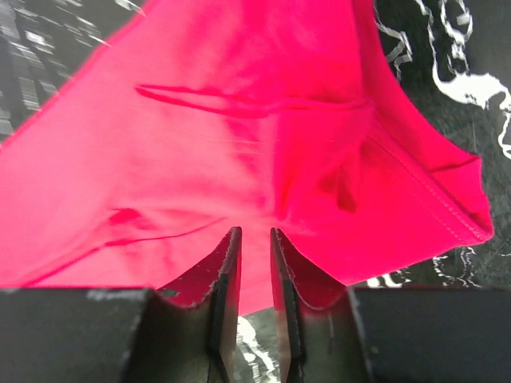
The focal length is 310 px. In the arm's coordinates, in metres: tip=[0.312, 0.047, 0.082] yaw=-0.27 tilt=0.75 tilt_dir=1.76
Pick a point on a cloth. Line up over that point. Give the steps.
Cloth: at (208, 99)
Where the gripper would land: (280, 215)
Error right in the picture ~ -0.053 m
Error up in the picture ~ 0.068 m
Picture right, in the arm's axes = (cos(yaw), sin(yaw)) = (cos(-0.27), sin(-0.27)) = (0.964, -0.267)
Picture up, in the arm's axes = (-sin(yaw), cos(yaw)) = (0.267, 0.964)
Move = error right * picture right + error up * picture up = -0.053 * (0.964, -0.267) + 0.068 * (0.267, 0.964) = (-0.033, 0.080) m
Target = tip + move = (0.312, 0.047) + (-0.033, 0.080) = (0.279, 0.127) m
Distance to move = sqrt((-0.033)**2 + 0.080**2) = 0.087 m
Lined up before moving (within 0.02 m)? 0.087 >= 0.02, so no
